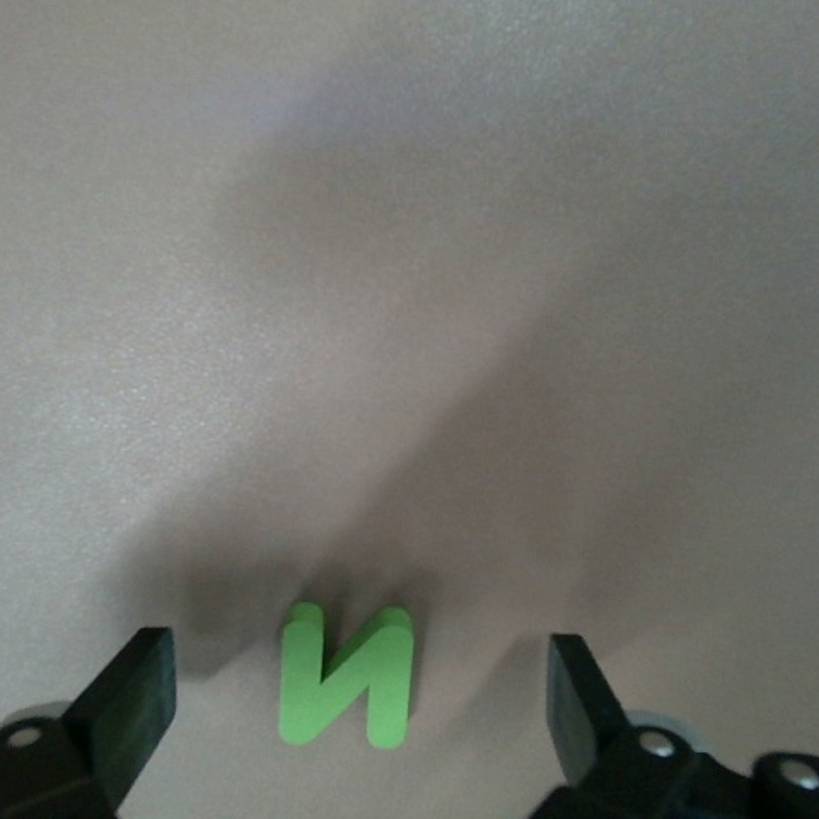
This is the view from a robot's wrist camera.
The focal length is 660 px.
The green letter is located 1.7 cm from the end effector's fingertips.
